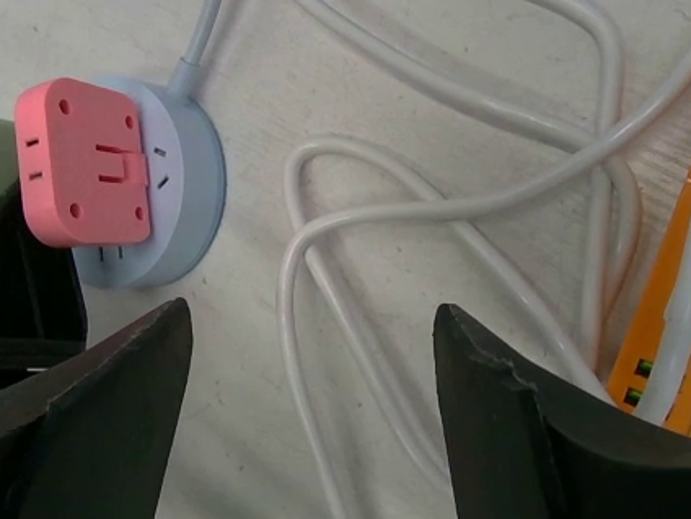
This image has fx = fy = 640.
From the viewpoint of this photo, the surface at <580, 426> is 8.0 centimeters away.
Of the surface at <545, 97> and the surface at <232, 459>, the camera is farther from the surface at <232, 459>.
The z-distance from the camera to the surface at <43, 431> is 7.7 centimeters.
